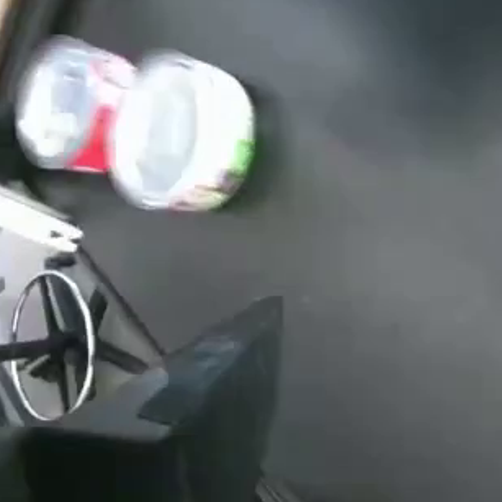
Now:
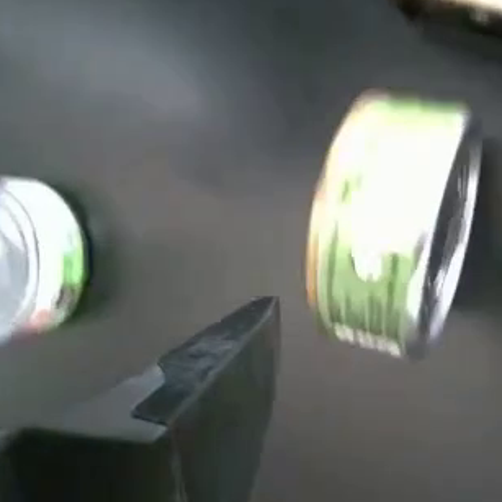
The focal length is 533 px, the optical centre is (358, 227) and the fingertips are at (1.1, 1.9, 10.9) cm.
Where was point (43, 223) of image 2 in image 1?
[221, 110]
